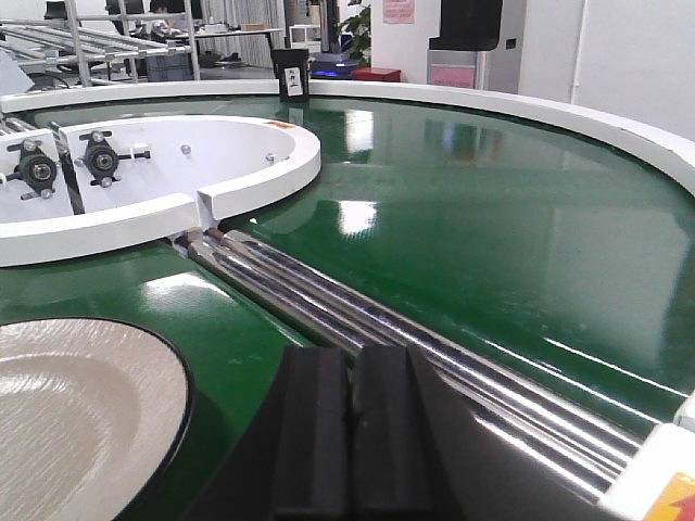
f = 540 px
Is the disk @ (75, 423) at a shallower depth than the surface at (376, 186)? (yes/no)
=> Yes.
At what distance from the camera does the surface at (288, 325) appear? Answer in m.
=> About 0.45m.
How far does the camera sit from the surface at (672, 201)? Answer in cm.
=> About 68cm.
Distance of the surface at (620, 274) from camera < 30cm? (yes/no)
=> No.
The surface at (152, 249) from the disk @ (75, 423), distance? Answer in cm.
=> About 30cm.
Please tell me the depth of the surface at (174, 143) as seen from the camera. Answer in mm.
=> About 1053mm.
